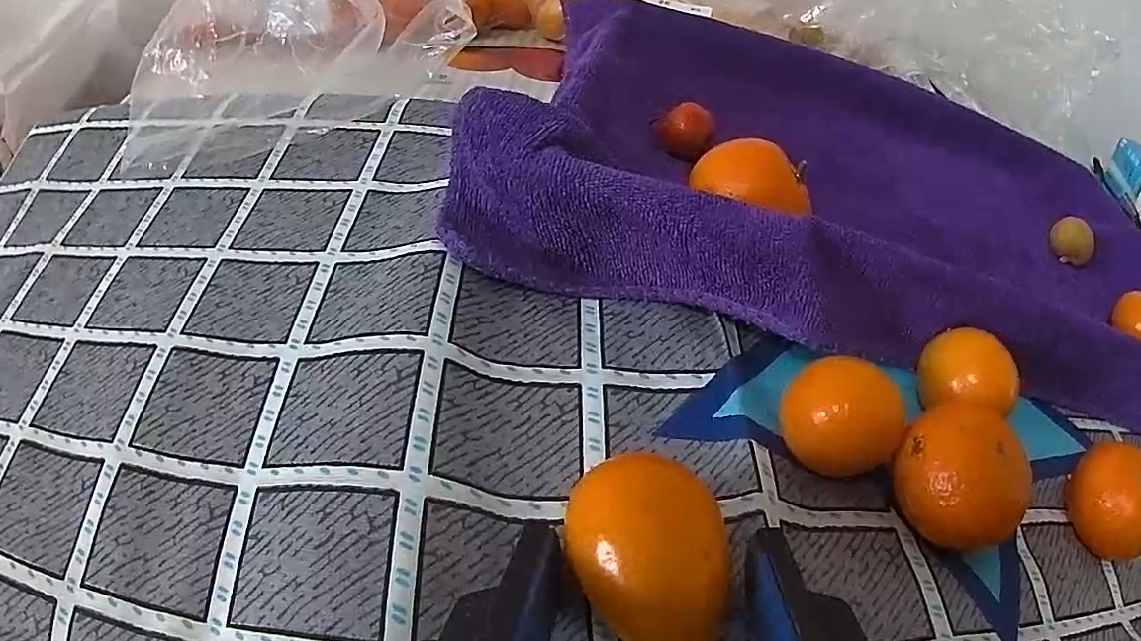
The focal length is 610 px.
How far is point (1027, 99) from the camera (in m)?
0.383
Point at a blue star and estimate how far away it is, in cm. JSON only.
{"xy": [742, 396], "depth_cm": 16.4}
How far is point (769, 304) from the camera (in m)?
0.167
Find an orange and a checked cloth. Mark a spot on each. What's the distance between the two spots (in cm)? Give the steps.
Orange: pixel (648, 551), depth ≈ 10.3 cm
Checked cloth: pixel (168, 396), depth ≈ 12.3 cm
Difference across the image ≈ 12.9 cm
Depth difference = 12.3 - 10.3 = 2.0 cm
Total distance = √(difference across the image² + depth difference²) = √(12.9² + 2.0²) = 13.1 cm
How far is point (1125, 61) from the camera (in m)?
0.409
